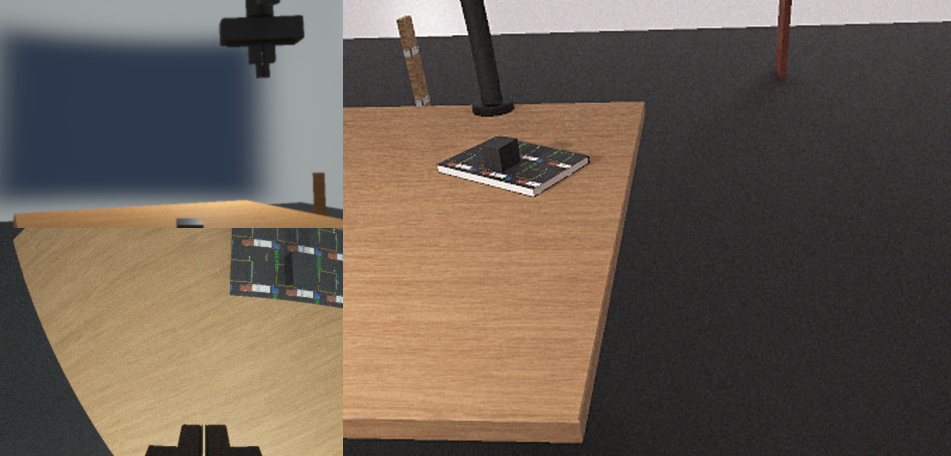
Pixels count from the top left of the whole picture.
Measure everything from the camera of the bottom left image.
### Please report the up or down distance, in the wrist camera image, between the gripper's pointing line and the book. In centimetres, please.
Up by 17.5 cm

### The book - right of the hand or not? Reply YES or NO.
YES

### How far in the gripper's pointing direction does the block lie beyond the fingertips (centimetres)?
22.5 cm

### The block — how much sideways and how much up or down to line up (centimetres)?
Right by 14.4 cm, up by 13.9 cm

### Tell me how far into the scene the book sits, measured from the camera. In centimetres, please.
34.1 cm

